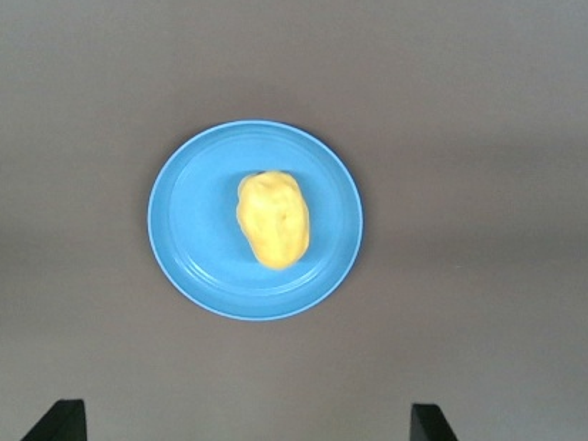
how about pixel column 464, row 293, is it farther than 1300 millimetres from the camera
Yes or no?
no

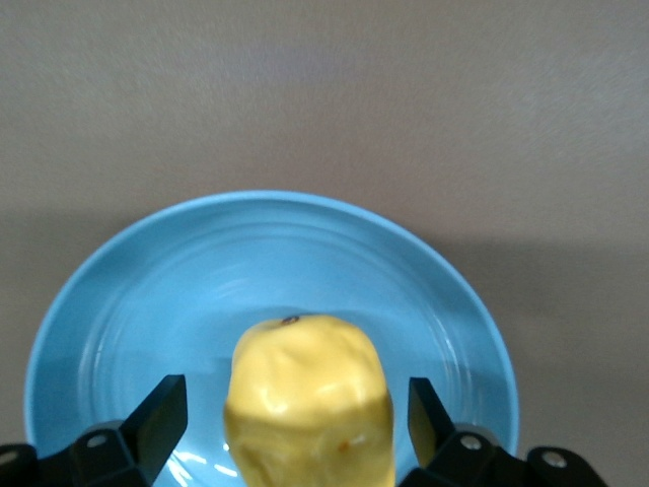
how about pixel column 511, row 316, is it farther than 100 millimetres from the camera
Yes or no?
yes

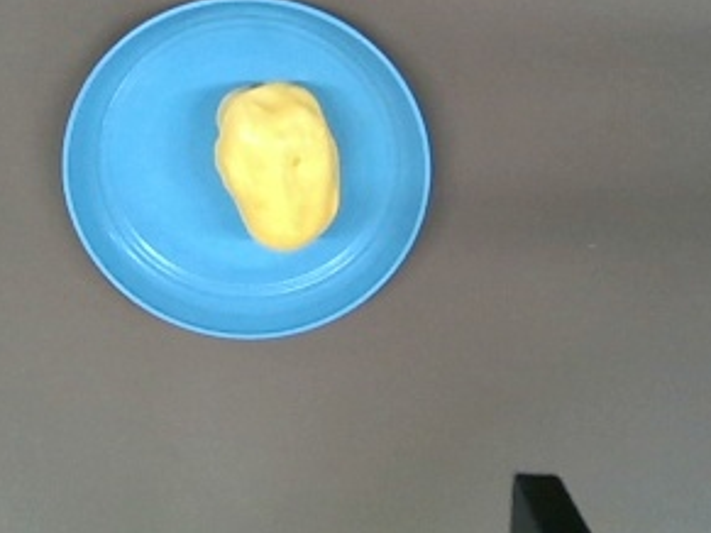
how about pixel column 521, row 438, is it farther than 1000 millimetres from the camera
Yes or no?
no

